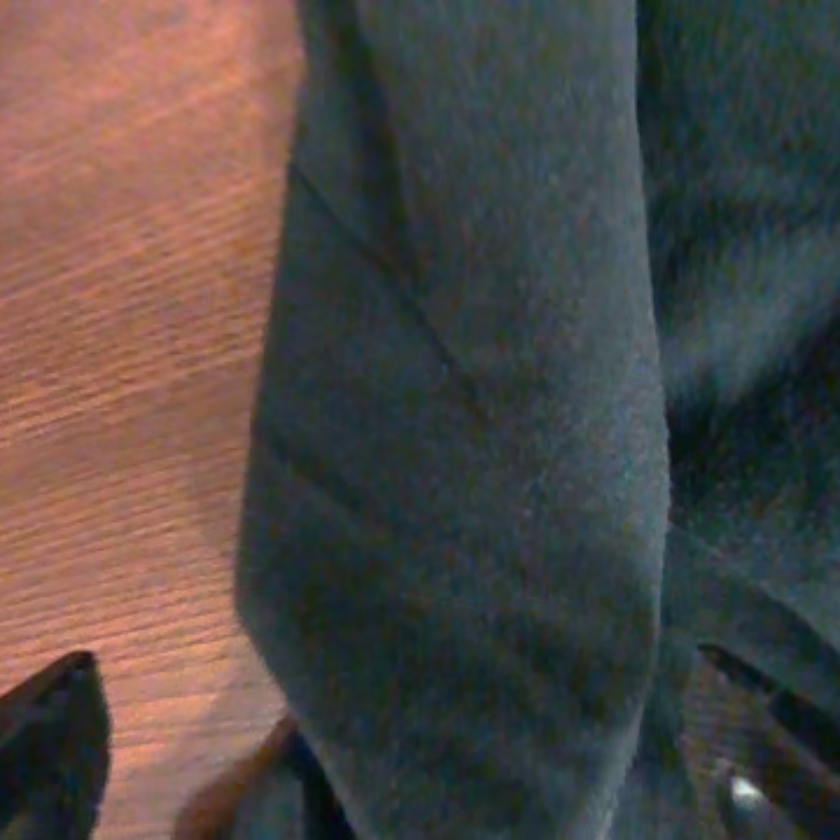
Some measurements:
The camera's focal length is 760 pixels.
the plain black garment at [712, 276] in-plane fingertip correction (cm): right: 5, up: 4
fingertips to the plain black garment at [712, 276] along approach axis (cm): 6
